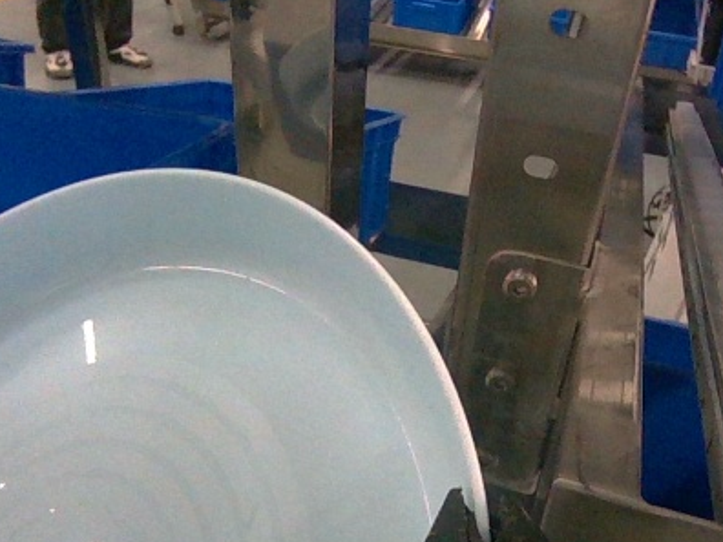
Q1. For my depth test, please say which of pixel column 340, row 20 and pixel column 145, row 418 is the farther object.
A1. pixel column 340, row 20

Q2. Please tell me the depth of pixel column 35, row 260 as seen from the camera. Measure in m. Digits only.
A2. 0.165

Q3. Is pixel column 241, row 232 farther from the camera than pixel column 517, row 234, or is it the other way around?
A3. pixel column 517, row 234

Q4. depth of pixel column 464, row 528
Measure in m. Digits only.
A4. 0.083

